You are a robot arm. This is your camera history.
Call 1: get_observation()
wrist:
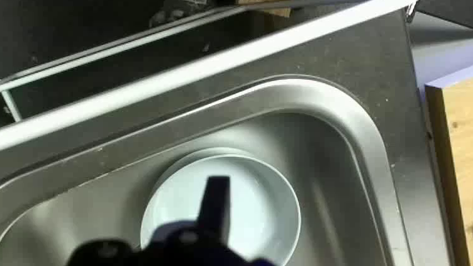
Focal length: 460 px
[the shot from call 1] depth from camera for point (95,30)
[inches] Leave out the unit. 48.6
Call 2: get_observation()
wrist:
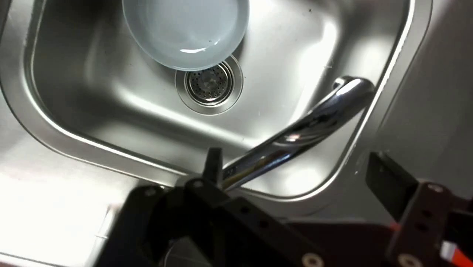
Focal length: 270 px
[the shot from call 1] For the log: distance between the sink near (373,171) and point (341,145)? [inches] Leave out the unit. 1.6
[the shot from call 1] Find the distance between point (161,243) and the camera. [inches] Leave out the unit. 4.5
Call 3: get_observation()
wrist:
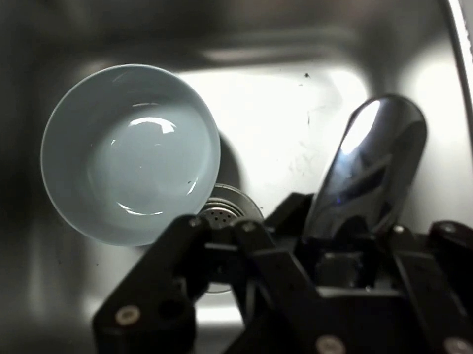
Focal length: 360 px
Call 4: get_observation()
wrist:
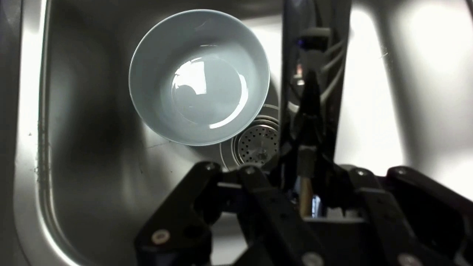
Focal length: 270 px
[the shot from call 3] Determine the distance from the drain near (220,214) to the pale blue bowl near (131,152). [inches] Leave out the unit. 5.0
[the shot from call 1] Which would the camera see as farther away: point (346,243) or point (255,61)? point (346,243)
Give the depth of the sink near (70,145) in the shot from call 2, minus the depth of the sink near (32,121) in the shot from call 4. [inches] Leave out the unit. 2.8
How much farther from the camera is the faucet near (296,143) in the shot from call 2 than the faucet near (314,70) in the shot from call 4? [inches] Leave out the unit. 2.2
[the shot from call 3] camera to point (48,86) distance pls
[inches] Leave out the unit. 16.2
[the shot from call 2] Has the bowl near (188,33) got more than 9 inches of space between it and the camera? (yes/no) Yes.
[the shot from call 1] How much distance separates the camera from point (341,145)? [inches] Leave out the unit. 18.4
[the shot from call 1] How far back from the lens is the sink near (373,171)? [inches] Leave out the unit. 17.8
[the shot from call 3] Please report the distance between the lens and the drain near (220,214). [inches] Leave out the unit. 16.2
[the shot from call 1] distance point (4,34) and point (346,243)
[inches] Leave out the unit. 39.8
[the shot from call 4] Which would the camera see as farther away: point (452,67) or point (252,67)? point (252,67)
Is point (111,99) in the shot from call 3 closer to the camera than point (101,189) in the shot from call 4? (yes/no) No.
